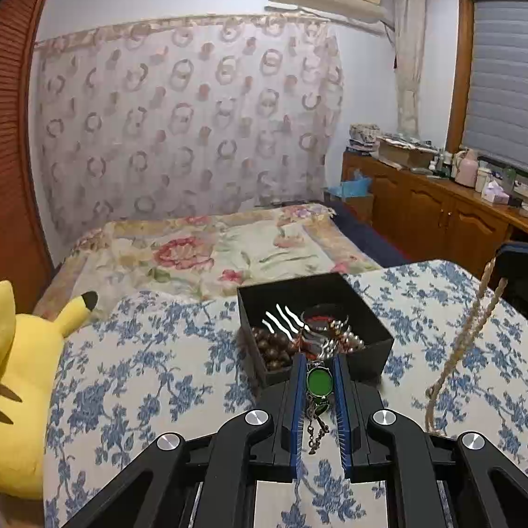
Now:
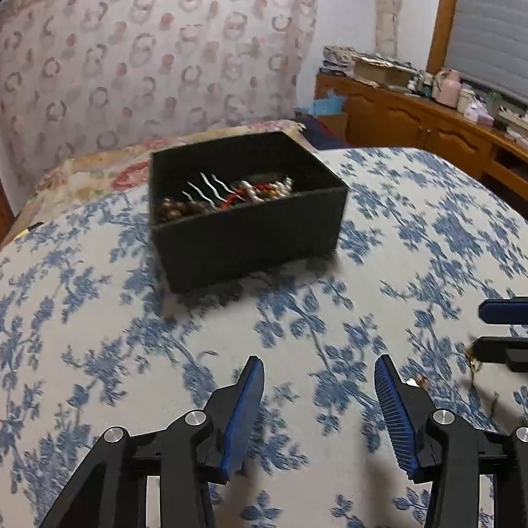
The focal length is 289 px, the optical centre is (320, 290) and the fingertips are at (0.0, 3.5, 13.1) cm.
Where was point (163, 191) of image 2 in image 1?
[250, 322]
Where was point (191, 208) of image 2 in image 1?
[273, 340]
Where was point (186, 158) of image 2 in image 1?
[266, 293]
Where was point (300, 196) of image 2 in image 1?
[361, 348]
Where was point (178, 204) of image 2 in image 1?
[262, 334]
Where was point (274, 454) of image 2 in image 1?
[346, 509]
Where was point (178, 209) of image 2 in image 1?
[264, 339]
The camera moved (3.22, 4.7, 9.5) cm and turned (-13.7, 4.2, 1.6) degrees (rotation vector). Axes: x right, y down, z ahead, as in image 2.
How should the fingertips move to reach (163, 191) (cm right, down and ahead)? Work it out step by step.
Match in image 1: (250, 322)
Lens distortion: too large to triangulate
Depth by eye ≈ 22.0 cm
Right of the camera ≈ -14.1 cm
Down from the camera ≈ -8.9 cm
Offset = (right, down, depth) - fingertips = (-14.1, -8.9, 22.0) - (0.0, 3.5, 13.1) = (-14.1, -12.4, 8.9) cm
Would closing now pinch that exact spot? no
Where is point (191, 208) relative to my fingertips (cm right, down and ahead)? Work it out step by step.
Match in image 1: (273, 340)
Lens distortion: too large to triangulate
Depth by eye ≈ 20.4 cm
Right of the camera ≈ -10.1 cm
Down from the camera ≈ -6.5 cm
Offset = (right, down, depth) - fingertips = (-10.1, -6.5, 20.4) - (0.0, 3.5, 13.1) = (-10.1, -10.0, 7.3) cm
Would closing now pinch that exact spot? no
